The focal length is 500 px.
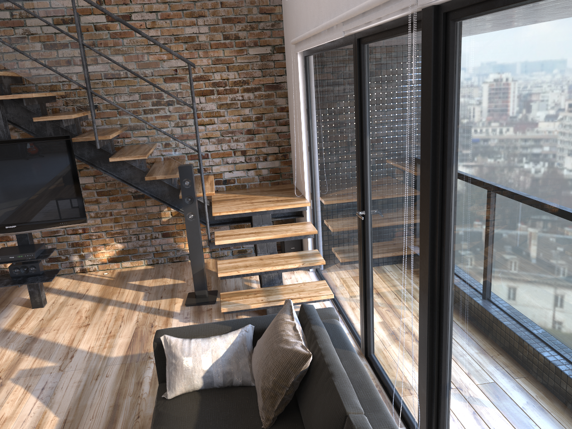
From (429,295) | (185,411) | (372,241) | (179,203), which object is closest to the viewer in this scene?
(429,295)

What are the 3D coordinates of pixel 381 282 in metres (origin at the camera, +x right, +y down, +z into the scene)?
(0.56, 0.35, 2.92)

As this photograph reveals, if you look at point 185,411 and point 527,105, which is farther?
point 185,411

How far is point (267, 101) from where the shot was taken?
5.06 meters

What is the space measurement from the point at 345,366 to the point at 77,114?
3174 millimetres

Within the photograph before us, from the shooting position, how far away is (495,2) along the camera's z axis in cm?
147

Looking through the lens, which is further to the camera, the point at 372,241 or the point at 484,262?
the point at 372,241

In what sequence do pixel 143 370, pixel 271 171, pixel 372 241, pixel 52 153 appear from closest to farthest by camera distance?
1. pixel 372 241
2. pixel 143 370
3. pixel 52 153
4. pixel 271 171

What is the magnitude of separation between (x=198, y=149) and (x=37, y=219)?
1.46 meters

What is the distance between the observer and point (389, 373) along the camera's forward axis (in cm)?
294

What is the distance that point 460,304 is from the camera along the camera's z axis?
76.6 inches

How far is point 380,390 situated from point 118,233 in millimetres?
3325

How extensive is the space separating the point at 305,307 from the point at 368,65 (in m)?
1.37

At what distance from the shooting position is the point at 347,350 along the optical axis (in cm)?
233

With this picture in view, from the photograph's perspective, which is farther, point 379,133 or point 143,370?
point 143,370

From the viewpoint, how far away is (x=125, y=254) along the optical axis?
5.26 metres

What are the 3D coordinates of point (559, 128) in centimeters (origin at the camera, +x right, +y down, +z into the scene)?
(71, -24, 128)

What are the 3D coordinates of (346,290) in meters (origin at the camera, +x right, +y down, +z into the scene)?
(0.46, 0.51, 3.72)

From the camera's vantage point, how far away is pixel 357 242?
3284 millimetres

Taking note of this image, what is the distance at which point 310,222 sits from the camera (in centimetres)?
453

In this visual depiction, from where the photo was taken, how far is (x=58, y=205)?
410cm

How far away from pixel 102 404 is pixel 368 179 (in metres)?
2.11

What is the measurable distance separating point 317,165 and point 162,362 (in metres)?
2.31
